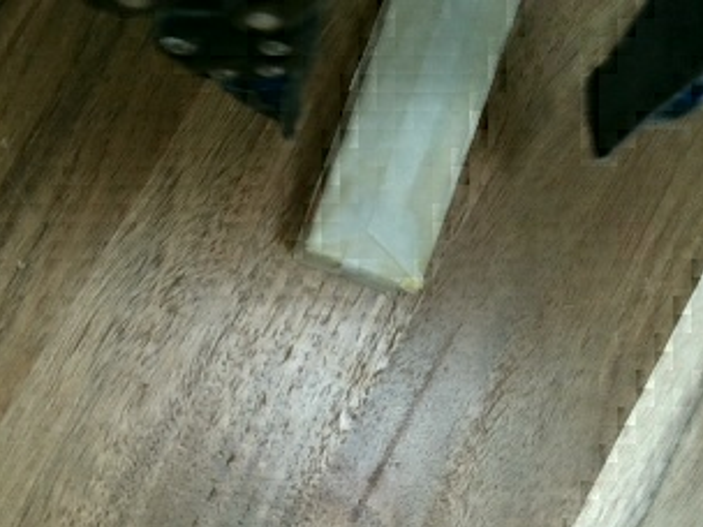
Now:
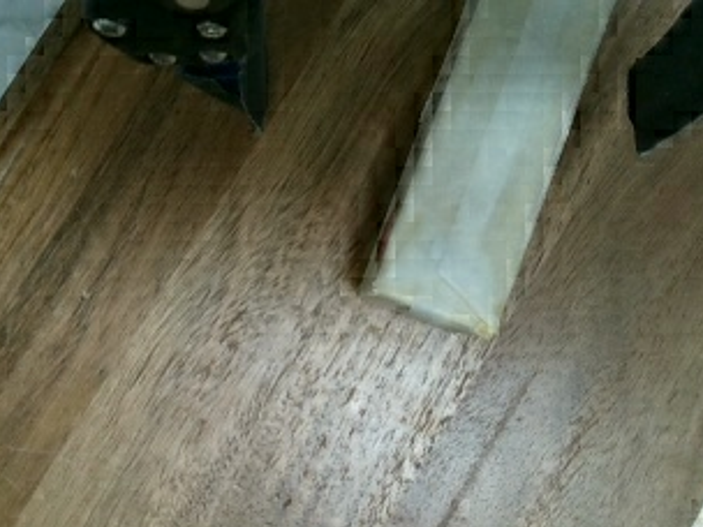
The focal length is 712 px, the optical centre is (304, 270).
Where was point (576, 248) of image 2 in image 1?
[496, 206]
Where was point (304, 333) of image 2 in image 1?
[241, 296]
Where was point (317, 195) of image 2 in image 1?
[250, 161]
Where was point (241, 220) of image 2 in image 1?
[176, 187]
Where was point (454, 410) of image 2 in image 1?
[386, 363]
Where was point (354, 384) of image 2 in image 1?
[292, 343]
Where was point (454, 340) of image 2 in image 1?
[384, 298]
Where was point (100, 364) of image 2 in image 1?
[39, 333]
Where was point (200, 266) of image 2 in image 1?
[136, 233]
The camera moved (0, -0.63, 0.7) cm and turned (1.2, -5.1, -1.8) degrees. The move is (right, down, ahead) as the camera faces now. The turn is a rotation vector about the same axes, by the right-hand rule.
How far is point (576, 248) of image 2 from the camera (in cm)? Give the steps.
Same point in image 1: (496, 206)
Lens distortion: small
Corrected for the turn = (496, 206) rotated by (-1.2, 5.1, 1.8) degrees = (567, 227)
Disparity in y = 227 - 248 = -21 px
Pixels from centre = 227 - 270 = -43 px
Depth = (focal length * move down - pixels from centre * move ahead) / disparity = (712 * (-0.63) - (-43) * 0.7) / (-21) = (-448.56 - (-30.1)) / (-21) = -418.46 / (-21) = 19.9 cm
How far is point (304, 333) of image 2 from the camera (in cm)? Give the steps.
Same point in image 1: (241, 296)
Lens distortion: small
Corrected for the turn = (241, 296) rotated by (-1.2, 5.1, 1.8) degrees = (303, 310)
Disparity in y = 310 - 333 = -23 px
Pixels from centre = 310 - 270 = 40 px
Depth = (focal length * move down - pixels from centre * move ahead) / disparity = (712 * (-0.63) - 40 * 0.7) / (-23) = (-448.56 - 28) / (-23) = -476.56 / (-23) = 20.7 cm
